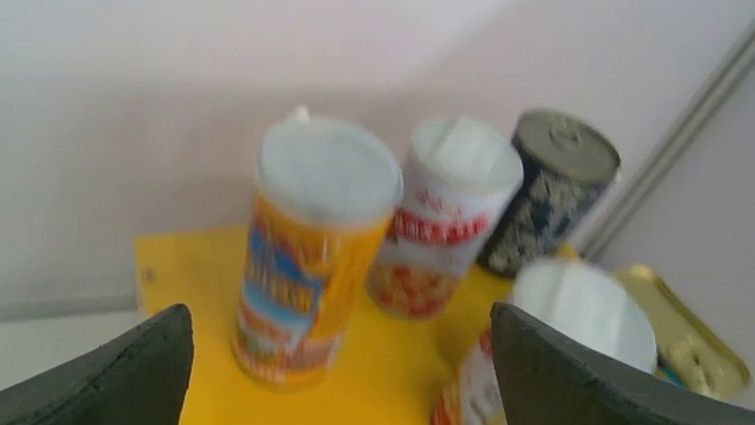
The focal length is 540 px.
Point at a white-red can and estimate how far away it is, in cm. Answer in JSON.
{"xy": [462, 170], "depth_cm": 29.4}
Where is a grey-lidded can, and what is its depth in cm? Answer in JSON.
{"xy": [571, 163], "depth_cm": 35.7}
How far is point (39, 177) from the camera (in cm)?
57.6
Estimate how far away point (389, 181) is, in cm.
23.8
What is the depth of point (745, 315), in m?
0.767
